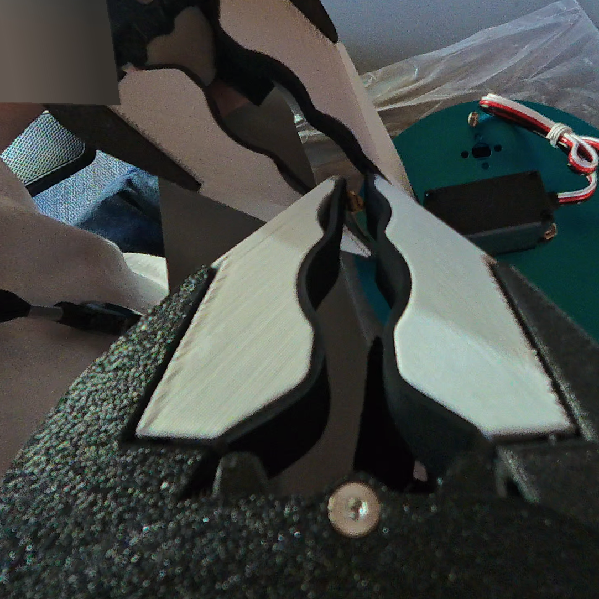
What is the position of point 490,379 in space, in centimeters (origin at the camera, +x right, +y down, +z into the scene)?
(3.1, 1.2, 7.1)

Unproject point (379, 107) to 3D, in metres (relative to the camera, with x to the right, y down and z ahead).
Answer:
(0.045, -0.108, 0.231)

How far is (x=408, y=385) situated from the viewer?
71mm

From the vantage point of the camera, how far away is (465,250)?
95 millimetres

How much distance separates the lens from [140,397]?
7.6 centimetres

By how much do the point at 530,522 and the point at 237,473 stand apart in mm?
36

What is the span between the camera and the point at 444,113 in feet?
0.588

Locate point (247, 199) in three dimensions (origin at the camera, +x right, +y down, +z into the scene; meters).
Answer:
(-0.017, -0.036, 0.153)

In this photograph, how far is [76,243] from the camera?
27.7 centimetres

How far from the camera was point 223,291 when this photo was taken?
0.301 ft

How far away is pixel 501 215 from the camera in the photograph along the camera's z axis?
0.137 meters

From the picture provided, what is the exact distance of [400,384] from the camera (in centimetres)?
7.2

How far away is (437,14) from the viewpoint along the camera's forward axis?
0.230m

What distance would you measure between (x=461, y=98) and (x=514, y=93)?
2.9 centimetres

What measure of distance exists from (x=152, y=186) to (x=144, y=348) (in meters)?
0.433

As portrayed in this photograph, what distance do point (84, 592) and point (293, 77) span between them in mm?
139
